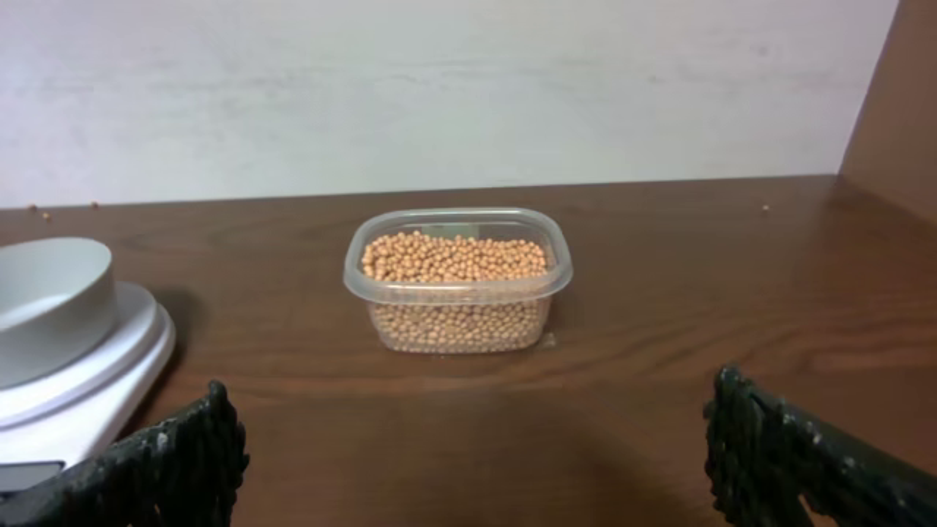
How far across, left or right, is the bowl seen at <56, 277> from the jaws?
left by 11.8in
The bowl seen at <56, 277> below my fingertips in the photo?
no
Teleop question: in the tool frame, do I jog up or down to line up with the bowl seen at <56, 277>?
down
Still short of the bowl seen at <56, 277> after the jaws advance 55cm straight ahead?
no
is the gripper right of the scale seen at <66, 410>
yes
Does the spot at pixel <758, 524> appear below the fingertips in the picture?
yes
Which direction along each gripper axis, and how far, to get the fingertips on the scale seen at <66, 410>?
left by 9.5in; down by 5.1in; forward by 5.8in
